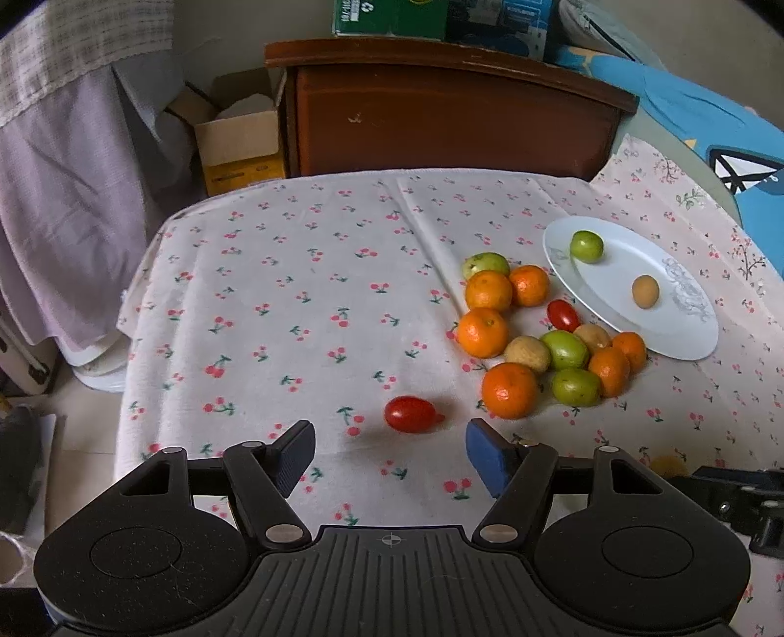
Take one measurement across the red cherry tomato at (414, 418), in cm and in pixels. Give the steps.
Actual span ≈ 1.9 cm
Edge pixels: (414, 396), (414, 432)
Span in pixels = 432 - 396 = 36 px
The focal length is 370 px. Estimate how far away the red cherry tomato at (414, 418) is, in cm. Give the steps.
Depth = focal length * actual span / span in pixels = 370 * 1.9 / 36 = 19.5 cm
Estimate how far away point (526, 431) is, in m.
0.191
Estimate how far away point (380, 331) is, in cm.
23.6
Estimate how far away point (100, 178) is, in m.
0.326
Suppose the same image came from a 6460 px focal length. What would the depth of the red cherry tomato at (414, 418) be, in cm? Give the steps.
Depth = focal length * actual span / span in pixels = 6460 * 1.9 / 36 = 340.9 cm
